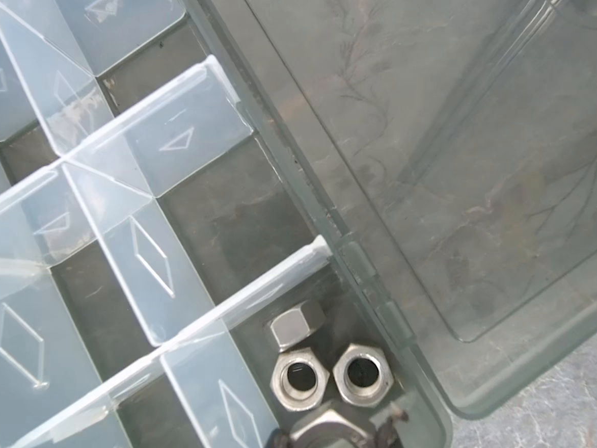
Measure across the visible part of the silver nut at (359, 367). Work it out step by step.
Physical size ≈ 2.6 cm
Edge pixels: (350, 345), (375, 404)
Size in pixels = √((375 - 350)² + (404 - 345)²) = 64 px
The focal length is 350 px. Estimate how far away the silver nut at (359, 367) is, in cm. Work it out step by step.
Distance = focal length × physical size / size in pixels = 350 × 2.6 / 64 = 14.2 cm
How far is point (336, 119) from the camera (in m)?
0.174
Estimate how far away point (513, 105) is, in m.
0.169
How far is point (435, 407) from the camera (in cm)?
11.5
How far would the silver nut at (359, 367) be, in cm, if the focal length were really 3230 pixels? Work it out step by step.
Distance = focal length × physical size / size in pixels = 3230 × 2.6 / 64 = 131.2 cm
